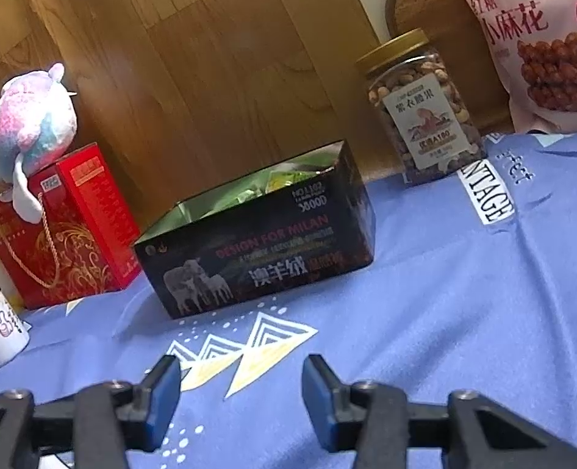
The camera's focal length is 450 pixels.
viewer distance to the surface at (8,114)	487 mm
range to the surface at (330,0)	502 mm
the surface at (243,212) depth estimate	358 mm
